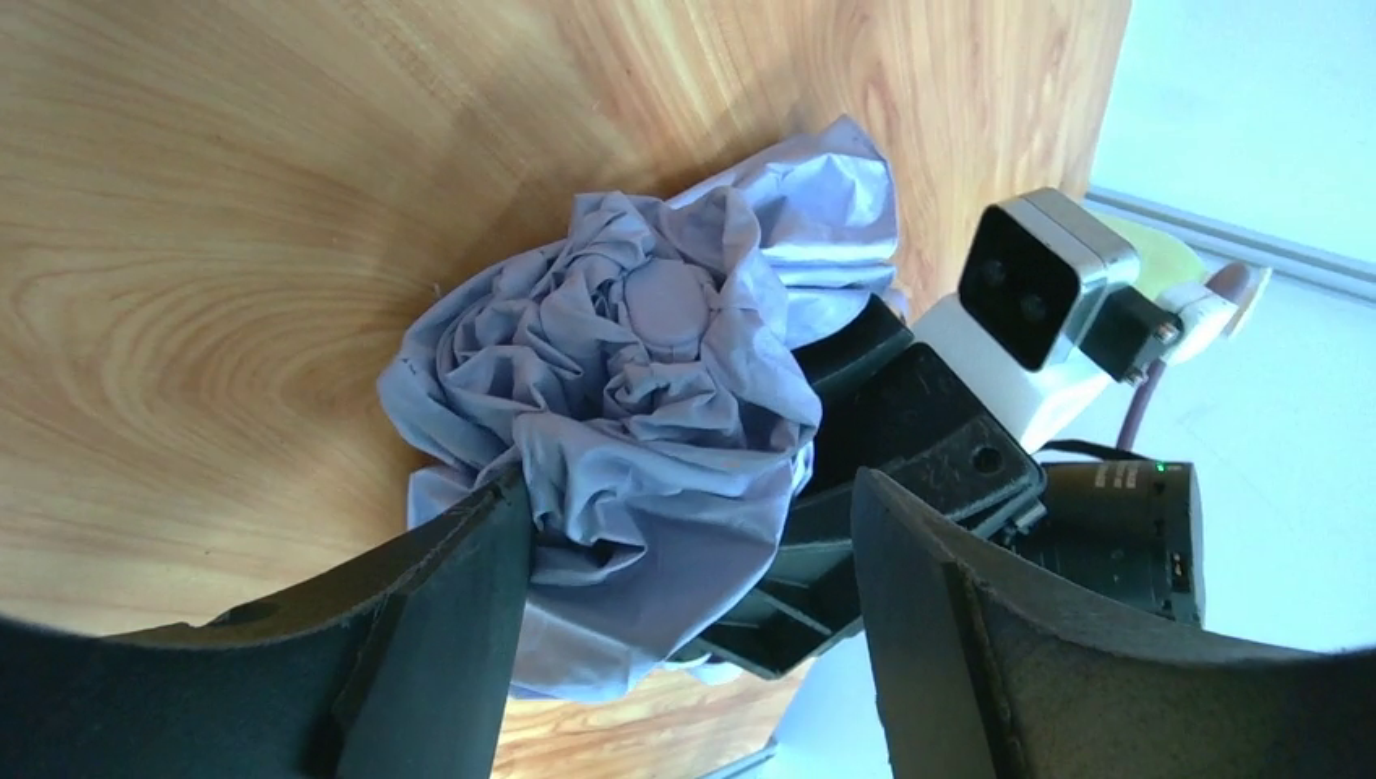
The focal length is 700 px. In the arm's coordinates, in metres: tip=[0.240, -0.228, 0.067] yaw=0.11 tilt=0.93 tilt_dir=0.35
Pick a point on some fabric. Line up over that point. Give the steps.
Fabric: pixel (599, 365)
Where the gripper would land: (694, 478)
Gap right in the image ≈ 0.000 m
Gap up in the image ≈ 0.017 m
Image right, in the arm's axes = (cos(yaw), sin(yaw)) = (cos(0.11), sin(0.11)) = (0.994, 0.110)
Image up, in the arm's axes = (-sin(yaw), cos(yaw)) = (-0.110, 0.994)
Move = gap right × image right + gap up × image up = 0.000 × (0.994, 0.110) + 0.017 × (-0.110, 0.994) = (-0.002, 0.017) m
New position = tip + move = (0.240, -0.228) + (-0.002, 0.017) = (0.238, -0.211) m
Distance to move = √((-0.002)² + 0.017²) = 0.017 m
Already lined up (within 0.02 m)? 0.017 < 0.02, so yes
